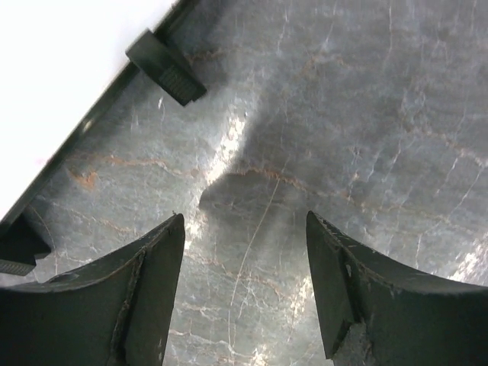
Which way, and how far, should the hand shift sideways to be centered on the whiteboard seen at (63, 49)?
7.0 cm left
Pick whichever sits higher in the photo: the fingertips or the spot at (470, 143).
the spot at (470, 143)
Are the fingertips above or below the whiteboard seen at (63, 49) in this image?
below
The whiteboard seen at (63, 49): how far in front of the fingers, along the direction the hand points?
3.4 cm
